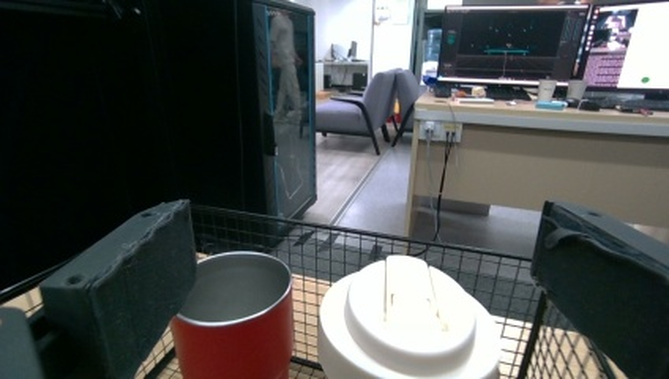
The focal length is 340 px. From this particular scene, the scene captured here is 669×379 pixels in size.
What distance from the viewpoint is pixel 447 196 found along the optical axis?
1.503m

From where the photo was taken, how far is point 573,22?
1.467 meters

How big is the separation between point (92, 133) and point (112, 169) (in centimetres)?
14.8

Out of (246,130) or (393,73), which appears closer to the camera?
(246,130)

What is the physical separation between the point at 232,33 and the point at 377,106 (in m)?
2.173

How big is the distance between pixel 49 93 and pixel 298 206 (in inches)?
45.89

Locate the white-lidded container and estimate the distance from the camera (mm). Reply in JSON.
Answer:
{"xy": [409, 324], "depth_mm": 145}

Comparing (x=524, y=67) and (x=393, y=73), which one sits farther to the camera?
(x=393, y=73)

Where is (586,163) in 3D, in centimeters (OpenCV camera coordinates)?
(97.4, -9.9, 131.3)

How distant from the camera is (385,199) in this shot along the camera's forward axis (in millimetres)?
2194

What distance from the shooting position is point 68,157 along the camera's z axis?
1.105 m

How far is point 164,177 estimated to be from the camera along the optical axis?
55.88 inches

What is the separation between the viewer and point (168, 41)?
4.175ft

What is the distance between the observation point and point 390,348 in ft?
0.447

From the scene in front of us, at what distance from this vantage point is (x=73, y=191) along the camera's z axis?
113.3 cm

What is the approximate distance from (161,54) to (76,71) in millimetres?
285

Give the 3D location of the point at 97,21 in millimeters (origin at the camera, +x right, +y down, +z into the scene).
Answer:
(-789, -559, 1134)

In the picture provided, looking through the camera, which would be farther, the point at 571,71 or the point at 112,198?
the point at 571,71
